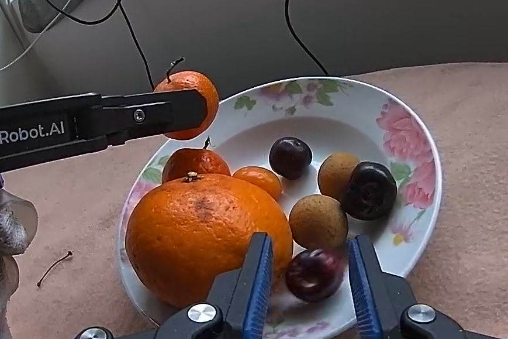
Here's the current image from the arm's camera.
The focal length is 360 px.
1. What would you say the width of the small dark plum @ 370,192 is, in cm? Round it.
That'd be about 2 cm.
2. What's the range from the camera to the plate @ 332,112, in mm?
About 224 mm.
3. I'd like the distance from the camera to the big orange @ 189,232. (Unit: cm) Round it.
12 cm or so.
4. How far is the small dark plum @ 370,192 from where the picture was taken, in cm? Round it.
It's roughly 16 cm from the lens.
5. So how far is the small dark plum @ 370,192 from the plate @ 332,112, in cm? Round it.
It comes to 8 cm.
